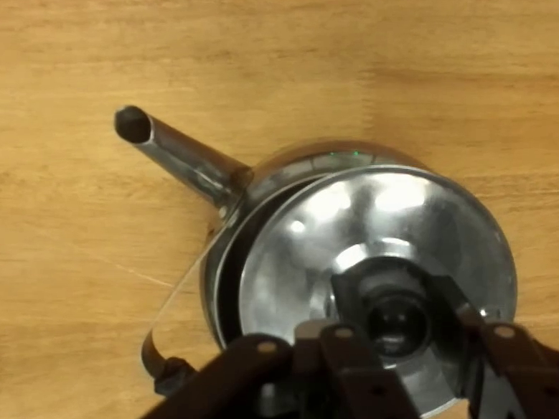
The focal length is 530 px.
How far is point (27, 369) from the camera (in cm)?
26.8
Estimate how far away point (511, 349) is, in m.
0.12
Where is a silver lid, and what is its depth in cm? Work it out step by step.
Pixel: (304, 244)
Endpoints: (246, 261), (503, 236)
Apparent size = √((503 - 246)² + (261 - 236)²) = 258 px
Actual size ≈ 8.7 cm
Distance = focal length · actual size / apparent size = 530 · 8.7 / 258 = 17.9 cm
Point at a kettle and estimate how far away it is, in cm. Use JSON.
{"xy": [189, 162], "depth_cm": 18.3}
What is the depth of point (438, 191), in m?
0.17
